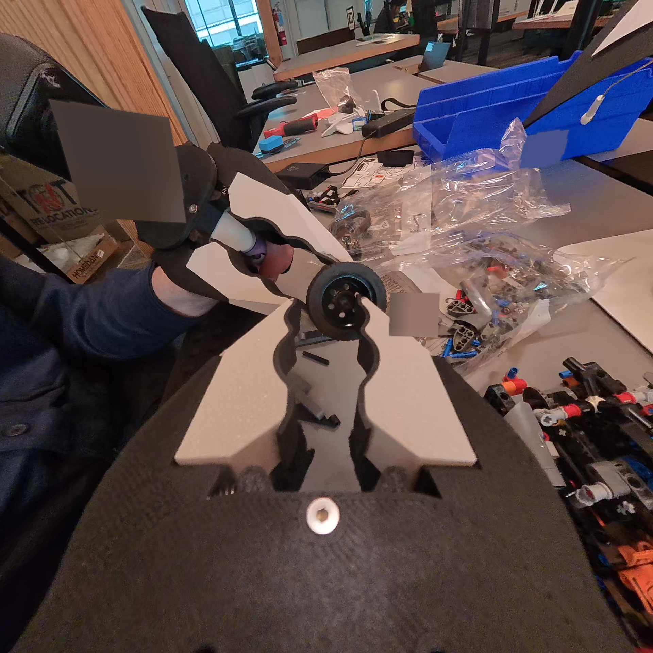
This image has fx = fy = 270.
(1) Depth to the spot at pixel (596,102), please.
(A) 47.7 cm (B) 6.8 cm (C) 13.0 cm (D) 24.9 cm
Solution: D
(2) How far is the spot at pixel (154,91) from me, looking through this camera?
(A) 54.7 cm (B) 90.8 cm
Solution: A
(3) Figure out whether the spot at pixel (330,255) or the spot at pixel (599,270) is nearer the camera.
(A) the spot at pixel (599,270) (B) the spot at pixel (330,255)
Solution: B
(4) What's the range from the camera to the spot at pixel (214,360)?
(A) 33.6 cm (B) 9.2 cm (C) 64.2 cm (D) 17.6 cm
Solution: B
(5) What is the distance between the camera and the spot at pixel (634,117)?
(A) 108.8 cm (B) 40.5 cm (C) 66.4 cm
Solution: B
